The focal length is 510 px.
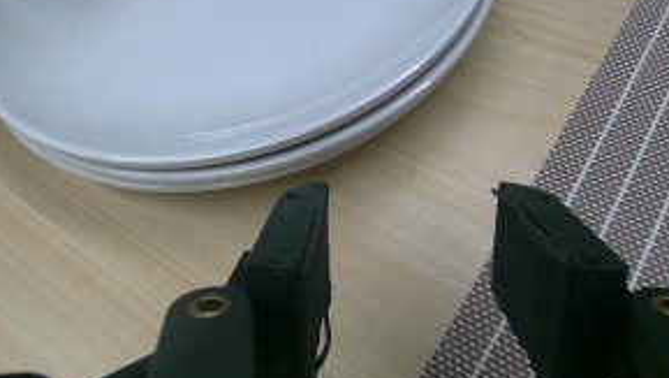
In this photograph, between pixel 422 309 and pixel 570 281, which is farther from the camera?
pixel 422 309

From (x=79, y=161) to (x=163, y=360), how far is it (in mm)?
117

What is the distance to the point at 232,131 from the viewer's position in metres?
0.149

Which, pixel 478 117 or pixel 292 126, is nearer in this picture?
pixel 292 126

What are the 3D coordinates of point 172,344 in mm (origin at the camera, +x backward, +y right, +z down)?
(-62, -19, 19)

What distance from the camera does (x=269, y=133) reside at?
14.5 cm

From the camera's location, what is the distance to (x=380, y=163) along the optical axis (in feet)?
0.558

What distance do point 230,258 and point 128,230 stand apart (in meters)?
0.039

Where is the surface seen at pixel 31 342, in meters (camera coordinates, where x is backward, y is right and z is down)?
(-0.158, -0.091, 0.046)

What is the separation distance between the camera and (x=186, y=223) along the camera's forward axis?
0.170 metres

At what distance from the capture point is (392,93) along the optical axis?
14.8 centimetres

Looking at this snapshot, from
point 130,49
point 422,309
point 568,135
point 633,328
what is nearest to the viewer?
point 633,328

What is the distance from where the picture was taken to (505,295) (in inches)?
3.42

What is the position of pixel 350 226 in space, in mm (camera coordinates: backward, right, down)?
(-160, 5, 12)

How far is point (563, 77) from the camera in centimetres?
17.6

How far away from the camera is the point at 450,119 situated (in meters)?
0.175

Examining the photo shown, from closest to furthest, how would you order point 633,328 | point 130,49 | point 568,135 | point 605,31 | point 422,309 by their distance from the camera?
point 633,328
point 422,309
point 568,135
point 605,31
point 130,49

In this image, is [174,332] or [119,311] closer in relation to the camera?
[174,332]

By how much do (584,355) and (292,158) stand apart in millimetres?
97

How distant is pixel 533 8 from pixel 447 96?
0.057 metres

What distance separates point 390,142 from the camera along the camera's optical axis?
174mm

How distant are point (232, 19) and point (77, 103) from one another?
0.226 ft

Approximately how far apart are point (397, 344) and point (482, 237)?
41 mm
